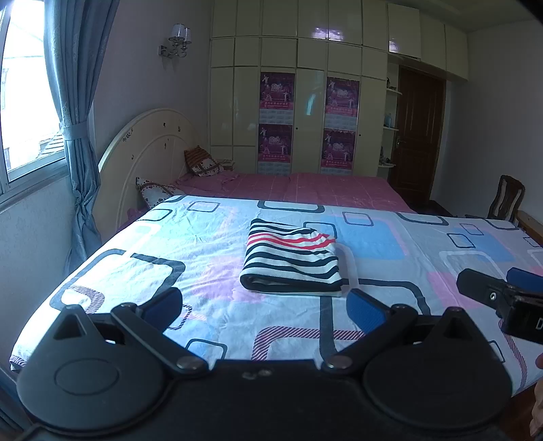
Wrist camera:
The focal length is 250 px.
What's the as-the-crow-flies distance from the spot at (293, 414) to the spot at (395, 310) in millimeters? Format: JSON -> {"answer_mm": 64}
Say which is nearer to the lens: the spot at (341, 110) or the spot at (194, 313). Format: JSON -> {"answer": "spot at (194, 313)"}
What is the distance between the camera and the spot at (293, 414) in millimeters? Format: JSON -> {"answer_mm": 43}
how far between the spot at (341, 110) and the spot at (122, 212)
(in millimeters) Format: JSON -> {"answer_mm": 2521}
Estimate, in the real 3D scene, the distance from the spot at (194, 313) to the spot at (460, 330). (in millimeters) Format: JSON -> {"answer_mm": 473}
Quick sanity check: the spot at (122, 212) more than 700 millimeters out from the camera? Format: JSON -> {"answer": true}
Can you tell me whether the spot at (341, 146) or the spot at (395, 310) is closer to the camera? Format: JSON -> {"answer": "spot at (395, 310)"}
